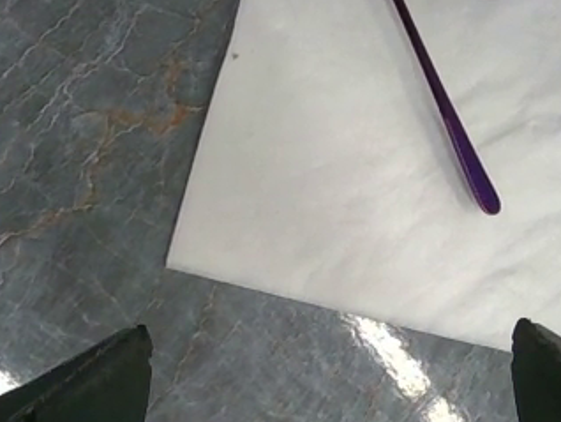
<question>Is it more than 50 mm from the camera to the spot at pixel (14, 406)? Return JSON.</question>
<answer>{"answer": true}</answer>
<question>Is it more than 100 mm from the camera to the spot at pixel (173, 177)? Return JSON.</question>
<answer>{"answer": true}</answer>
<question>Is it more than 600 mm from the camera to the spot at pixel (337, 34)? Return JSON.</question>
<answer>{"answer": false}</answer>
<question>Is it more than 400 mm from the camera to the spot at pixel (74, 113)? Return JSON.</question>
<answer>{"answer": false}</answer>
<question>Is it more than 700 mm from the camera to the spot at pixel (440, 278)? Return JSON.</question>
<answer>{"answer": false}</answer>
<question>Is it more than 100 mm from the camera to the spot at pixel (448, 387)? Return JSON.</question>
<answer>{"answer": true}</answer>
